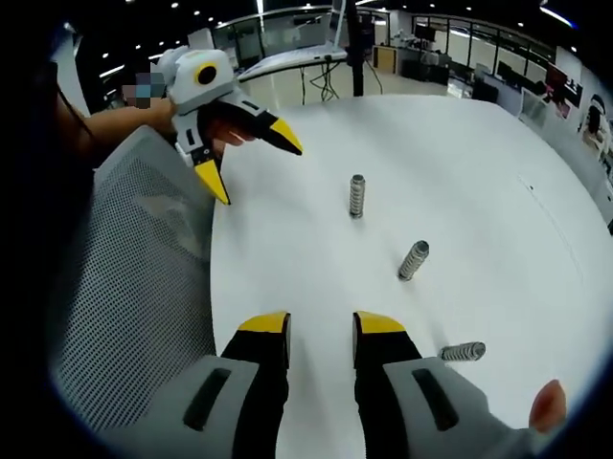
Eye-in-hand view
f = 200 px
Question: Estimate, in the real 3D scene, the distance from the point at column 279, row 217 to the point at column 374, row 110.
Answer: 15.5 in

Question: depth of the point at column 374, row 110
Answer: 17.4 in

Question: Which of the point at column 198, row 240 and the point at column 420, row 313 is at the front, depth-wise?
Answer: the point at column 420, row 313

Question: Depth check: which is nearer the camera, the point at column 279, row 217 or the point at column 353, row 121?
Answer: the point at column 279, row 217

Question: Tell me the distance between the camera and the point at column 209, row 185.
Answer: 6.6 in

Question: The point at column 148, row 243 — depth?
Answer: 7.3 in

